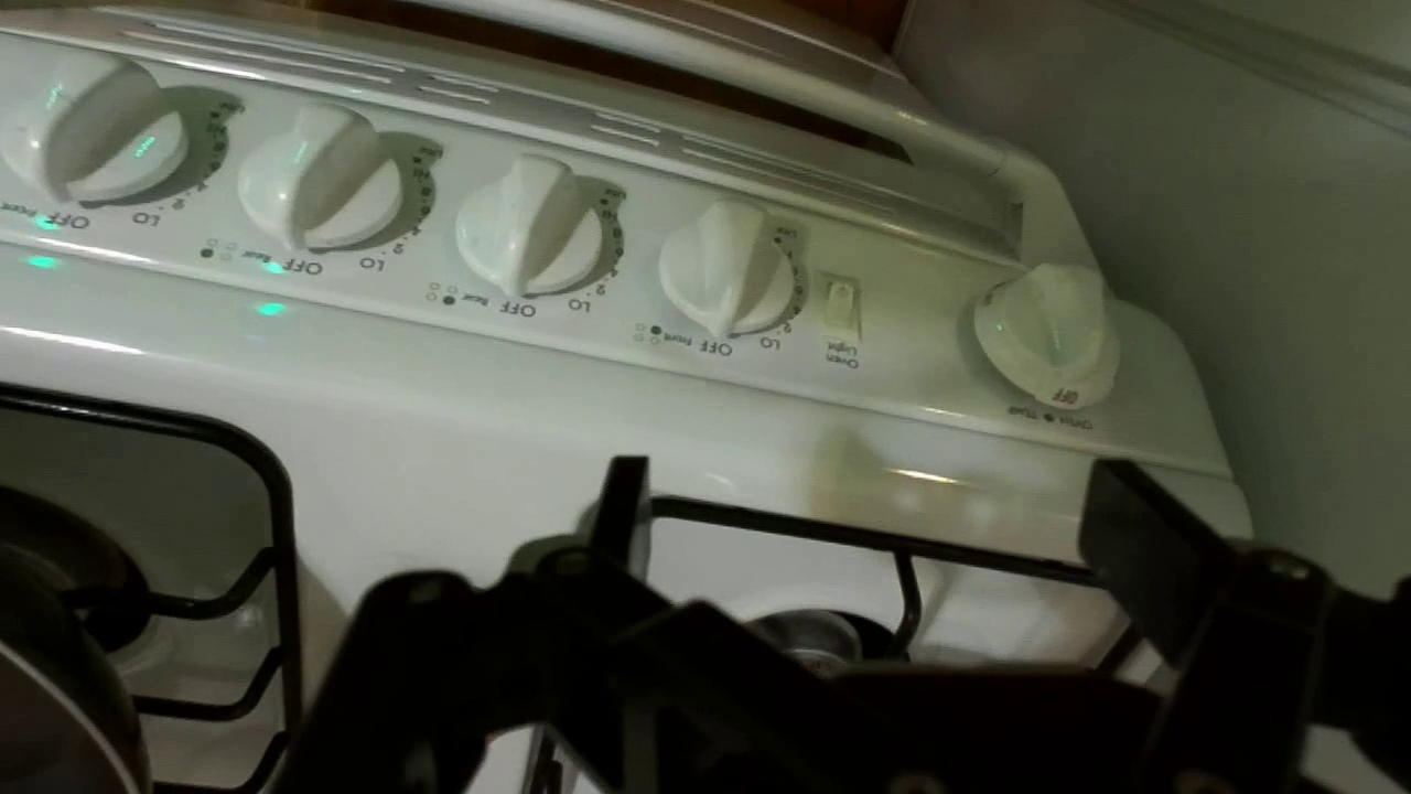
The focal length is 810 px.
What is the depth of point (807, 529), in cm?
28.8
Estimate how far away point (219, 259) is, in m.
0.259
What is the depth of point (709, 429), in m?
0.273
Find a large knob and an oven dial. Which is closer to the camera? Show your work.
Large knob: at (1045, 332), depth ≈ 30.3 cm
Oven dial: at (526, 222), depth ≈ 26.2 cm
Comparison: 26.2 < 30.3
Closer to the camera: oven dial
